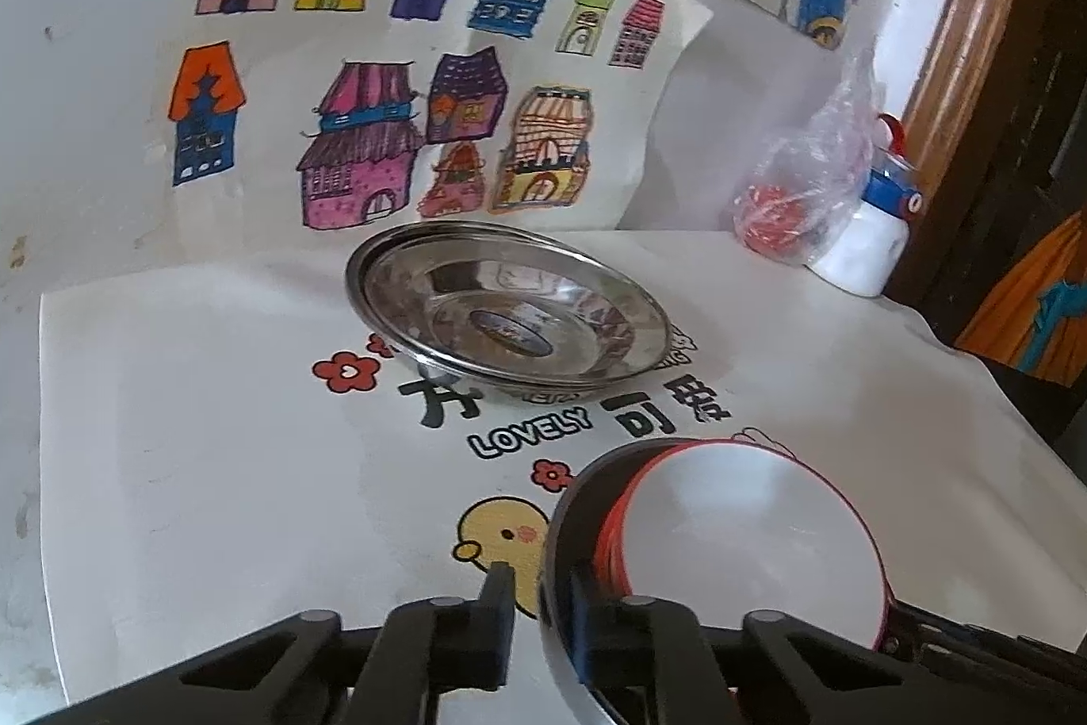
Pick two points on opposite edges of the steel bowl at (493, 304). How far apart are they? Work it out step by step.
True size ≈ 16.4 cm
Opposite edges: (347, 265), (665, 353)
Size in pixels = √((665 - 347)² + (353 - 265)²) = 330 px
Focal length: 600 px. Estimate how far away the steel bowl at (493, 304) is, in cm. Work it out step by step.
Distance = focal length × true size / size in pixels = 600 × 16.4 / 330 = 29.8 cm
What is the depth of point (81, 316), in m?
0.240
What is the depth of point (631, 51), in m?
0.375
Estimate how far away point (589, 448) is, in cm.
27.3
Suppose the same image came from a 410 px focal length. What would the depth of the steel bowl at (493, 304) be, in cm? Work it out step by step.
Distance = focal length × true size / size in pixels = 410 × 16.4 / 330 = 20.4 cm
